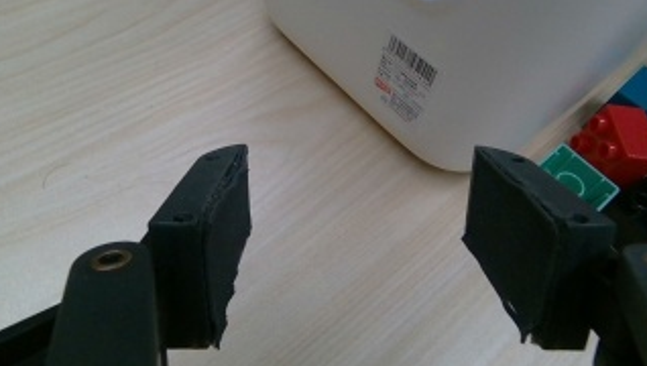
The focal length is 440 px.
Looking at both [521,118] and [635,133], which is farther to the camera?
[635,133]

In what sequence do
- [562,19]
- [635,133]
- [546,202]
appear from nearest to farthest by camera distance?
[546,202] < [562,19] < [635,133]

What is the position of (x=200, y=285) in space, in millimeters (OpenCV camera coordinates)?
(-20, 17, 75)

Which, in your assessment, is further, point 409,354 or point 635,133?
point 635,133

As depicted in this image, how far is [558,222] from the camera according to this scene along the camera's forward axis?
0.07 metres

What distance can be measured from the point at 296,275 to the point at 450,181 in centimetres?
8.9

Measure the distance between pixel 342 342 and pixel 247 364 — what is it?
0.120 ft

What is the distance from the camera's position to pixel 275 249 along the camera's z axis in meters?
0.19

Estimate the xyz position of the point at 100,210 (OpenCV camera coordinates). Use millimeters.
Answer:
(-95, 12, 190)

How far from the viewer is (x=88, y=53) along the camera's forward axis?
0.23 metres

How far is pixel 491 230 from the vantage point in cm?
9.4

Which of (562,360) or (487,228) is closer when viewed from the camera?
(487,228)

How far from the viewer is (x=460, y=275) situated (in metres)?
0.19

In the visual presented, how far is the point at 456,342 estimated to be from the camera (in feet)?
0.58

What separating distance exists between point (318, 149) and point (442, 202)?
0.07 m

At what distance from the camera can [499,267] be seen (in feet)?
0.30

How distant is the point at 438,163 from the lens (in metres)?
0.20

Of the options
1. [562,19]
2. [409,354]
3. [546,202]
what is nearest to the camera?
[546,202]

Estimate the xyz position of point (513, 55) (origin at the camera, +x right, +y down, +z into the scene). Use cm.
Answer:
(6.4, -4.3, 14.6)

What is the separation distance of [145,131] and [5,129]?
6.4 centimetres

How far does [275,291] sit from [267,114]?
9.1cm

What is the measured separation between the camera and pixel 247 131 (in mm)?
218

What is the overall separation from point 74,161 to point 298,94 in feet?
0.37
